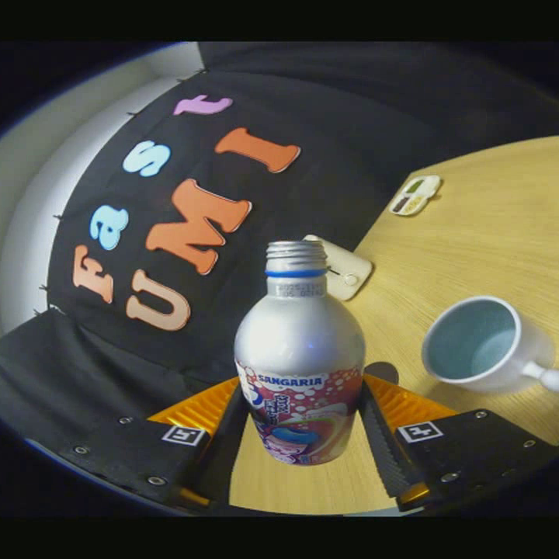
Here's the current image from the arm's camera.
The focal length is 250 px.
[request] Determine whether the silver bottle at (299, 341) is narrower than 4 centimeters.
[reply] Nope
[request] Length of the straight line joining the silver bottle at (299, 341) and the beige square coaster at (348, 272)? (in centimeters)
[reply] About 37.4 centimeters
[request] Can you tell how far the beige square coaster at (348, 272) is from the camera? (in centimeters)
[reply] About 45.3 centimeters
